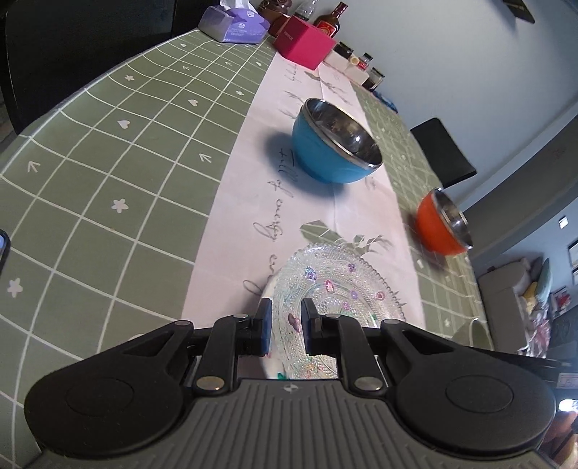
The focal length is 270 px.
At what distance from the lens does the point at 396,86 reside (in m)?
0.979

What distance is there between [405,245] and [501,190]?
2675 millimetres

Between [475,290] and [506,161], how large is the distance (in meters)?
1.265

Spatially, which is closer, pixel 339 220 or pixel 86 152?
pixel 86 152

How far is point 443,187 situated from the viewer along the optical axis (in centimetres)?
73.4

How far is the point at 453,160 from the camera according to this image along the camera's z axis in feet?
2.461

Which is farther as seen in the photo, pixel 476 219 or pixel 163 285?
pixel 476 219

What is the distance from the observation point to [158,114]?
9.88 inches

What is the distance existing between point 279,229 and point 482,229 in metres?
2.736

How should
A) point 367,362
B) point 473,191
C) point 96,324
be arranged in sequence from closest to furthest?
point 367,362, point 96,324, point 473,191

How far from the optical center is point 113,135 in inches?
8.03

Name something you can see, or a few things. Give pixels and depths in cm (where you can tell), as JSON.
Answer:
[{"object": "glass plate", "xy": [335, 284]}, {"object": "green checked tablecloth", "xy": [108, 162], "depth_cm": 18.9}]

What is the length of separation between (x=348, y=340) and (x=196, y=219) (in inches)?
6.73

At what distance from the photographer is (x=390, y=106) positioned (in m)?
0.990

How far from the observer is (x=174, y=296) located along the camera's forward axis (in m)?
0.172

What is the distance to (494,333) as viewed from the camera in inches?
72.96

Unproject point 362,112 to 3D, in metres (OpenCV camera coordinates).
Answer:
(0.205, -0.361, 0.678)

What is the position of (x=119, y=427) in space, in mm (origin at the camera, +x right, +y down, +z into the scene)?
(-36, 39, 37)
